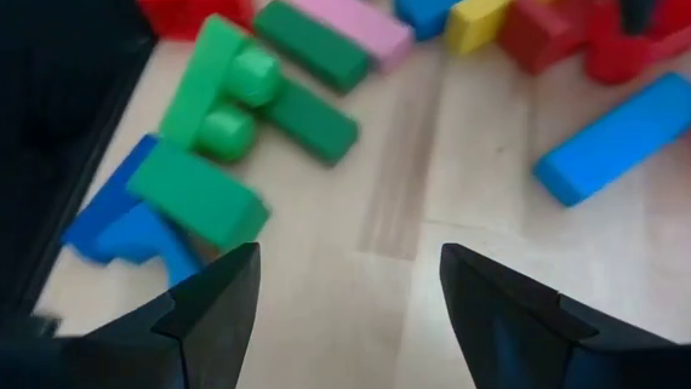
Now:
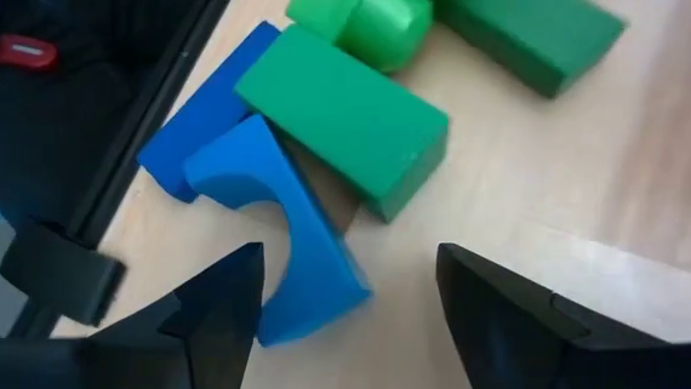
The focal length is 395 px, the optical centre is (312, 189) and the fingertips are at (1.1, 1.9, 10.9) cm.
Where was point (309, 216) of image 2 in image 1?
[182, 262]
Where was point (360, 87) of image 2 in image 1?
[205, 178]
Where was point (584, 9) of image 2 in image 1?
[338, 117]
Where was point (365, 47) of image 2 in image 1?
[212, 146]
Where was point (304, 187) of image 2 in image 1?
[180, 244]
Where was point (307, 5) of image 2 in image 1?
[171, 124]
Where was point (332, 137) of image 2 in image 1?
[191, 211]
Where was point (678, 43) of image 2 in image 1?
[395, 129]
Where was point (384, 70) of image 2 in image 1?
[227, 160]
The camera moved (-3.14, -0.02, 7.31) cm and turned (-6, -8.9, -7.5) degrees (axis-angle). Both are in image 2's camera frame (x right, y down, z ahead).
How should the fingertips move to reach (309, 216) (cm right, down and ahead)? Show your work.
Same point in image 1: (182, 262)
Lens distortion: small
Corrected for the turn = (182, 262) rotated by (6, 8.9, 7.5) degrees = (243, 205)
Disparity in x = 243 - 309 = -66 px
Pixels from centre = 243 - 312 = -69 px
Depth = (focal length · move right - pixels from centre · move ahead) / disparity = (395 · (-3.14) - (-69) · 7.31) / (-66) = (-1240.3 - (-504.39)) / (-66) = -735.91 / (-66) = 11.2 cm
Right of the camera = (x - centre x) · depth / focal length = (309 - 312) · 11.2 / 395 = -0.1 cm
Down from the camera = (y - centre y) · depth / focal length = (216 - 189) · 11.2 / 395 = 0.8 cm
From the fingertips = (right, down, depth) - fingertips = (-0.1, 0.8, 11.2) - (1.1, 1.9, 10.9) = (-1.2, -1.1, 0.3) cm
Between the fingers? maybe
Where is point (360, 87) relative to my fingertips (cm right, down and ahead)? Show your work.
Same point in image 1: (205, 178)
Lens distortion: small
Corrected for the turn = (205, 178) rotated by (6, 8.9, 7.5) degrees = (273, 128)
Disparity in x = 273 - 360 = -87 px
Pixels from centre = 273 - 312 = -39 px
Depth = (focal length · move right - pixels from centre · move ahead) / disparity = (395 · (-3.14) - (-39) · 7.31) / (-87) = (-1240.3 - (-285.09)) / (-87) = -955.21 / (-87) = 11.0 cm
Right of the camera = (x - centre x) · depth / focal length = (360 - 312) · 11.0 / 395 = 1.3 cm
Down from the camera = (y - centre y) · depth / focal length = (87 - 189) · 11.0 / 395 = -2.8 cm
From the fingertips = (right, down, depth) - fingertips = (1.3, -2.8, 11.0) - (1.1, 1.9, 10.9) = (0.2, -4.7, 0.1) cm
Between the fingers? no
